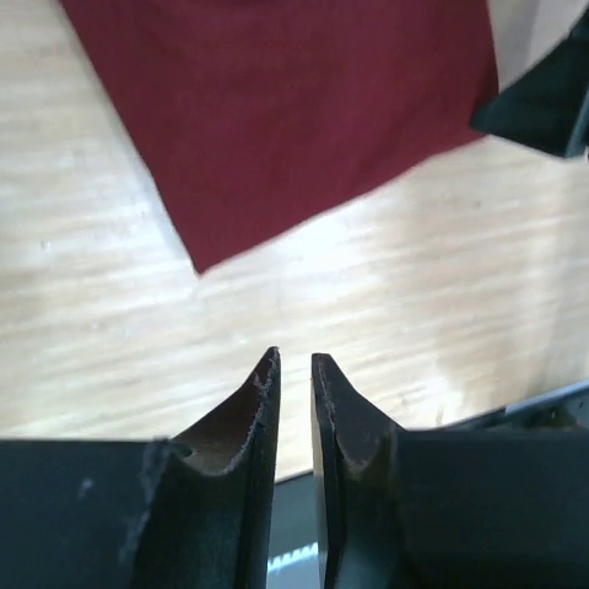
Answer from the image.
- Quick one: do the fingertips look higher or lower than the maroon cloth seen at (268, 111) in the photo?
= lower
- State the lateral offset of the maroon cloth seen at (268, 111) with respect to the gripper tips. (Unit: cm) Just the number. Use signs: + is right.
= -2
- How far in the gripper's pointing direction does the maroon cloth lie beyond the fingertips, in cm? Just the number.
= 19
